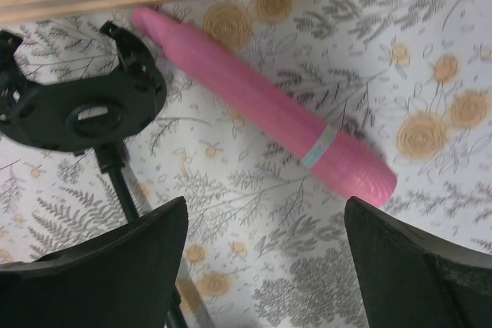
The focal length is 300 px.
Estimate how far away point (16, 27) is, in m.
0.249
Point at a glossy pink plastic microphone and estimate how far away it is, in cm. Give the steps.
Location: (339, 158)
Edges: (131, 18), (390, 196)
Size in pixels = sqrt((390 - 131)^2 + (196 - 18)^2) = 314 px
Actual size: about 23.9 cm
Distance from the camera = focal length * actual size / size in pixels = 300 * 23.9 / 314 = 22.8 cm
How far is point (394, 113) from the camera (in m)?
0.241
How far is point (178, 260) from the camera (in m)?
0.135
